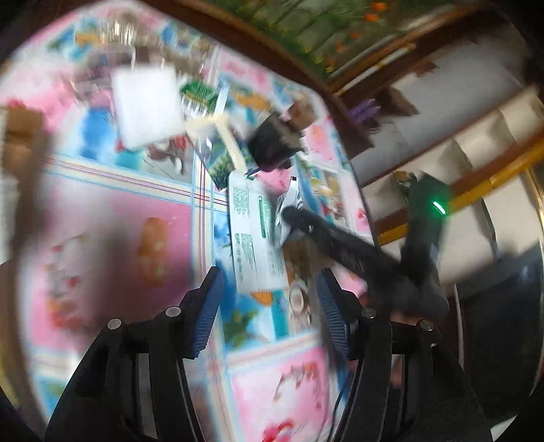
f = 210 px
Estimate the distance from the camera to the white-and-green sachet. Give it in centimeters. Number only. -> 21.0
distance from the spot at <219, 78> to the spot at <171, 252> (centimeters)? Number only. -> 31.2
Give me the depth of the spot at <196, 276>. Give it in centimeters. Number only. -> 15.3
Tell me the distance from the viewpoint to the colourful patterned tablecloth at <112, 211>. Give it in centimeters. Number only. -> 12.4
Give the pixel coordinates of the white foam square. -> <146, 105>
